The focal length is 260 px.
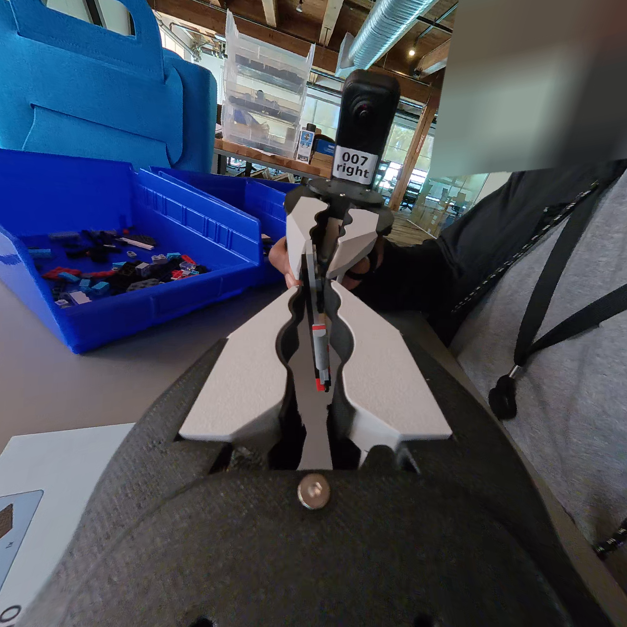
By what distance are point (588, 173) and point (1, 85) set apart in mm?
777

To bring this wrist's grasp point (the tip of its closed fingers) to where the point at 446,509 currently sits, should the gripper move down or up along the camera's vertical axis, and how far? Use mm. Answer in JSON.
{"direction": "down", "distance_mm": 52}

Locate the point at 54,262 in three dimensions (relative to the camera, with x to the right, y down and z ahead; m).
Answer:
(-0.312, -0.062, 0.317)

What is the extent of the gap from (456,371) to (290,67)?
1726 mm

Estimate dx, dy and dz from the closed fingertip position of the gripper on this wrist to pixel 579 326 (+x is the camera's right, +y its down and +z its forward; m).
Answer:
(0.231, 0.027, 0.077)

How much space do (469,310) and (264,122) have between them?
1.545 meters

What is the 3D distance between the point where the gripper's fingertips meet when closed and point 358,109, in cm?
16.2

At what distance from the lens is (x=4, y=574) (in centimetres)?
11.6

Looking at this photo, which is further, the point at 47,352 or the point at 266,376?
the point at 47,352

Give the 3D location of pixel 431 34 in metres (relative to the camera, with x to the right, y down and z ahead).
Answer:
(1.979, -4.685, 4.422)

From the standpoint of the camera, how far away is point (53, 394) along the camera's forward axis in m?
0.188

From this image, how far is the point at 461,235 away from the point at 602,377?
255mm

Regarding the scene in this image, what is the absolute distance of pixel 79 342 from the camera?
0.656 feet

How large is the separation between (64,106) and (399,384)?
639mm

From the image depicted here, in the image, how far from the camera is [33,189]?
33.8cm

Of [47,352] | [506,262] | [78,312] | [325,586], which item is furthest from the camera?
[506,262]

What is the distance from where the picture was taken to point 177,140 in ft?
1.544

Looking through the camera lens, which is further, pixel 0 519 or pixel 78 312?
pixel 78 312

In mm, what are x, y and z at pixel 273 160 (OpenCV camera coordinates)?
(-220, -843, 1449)

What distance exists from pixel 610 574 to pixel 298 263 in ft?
0.973

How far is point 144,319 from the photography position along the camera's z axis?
236 mm

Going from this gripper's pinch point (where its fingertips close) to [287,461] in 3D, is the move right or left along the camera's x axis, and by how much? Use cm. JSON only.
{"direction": "left", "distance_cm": 1.9}

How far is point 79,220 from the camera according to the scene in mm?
390

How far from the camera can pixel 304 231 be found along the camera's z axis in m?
0.171

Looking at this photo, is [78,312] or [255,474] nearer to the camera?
[255,474]

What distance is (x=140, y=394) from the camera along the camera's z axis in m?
0.205

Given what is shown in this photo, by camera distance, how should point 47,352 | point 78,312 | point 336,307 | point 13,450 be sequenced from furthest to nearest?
point 47,352 > point 78,312 > point 13,450 > point 336,307
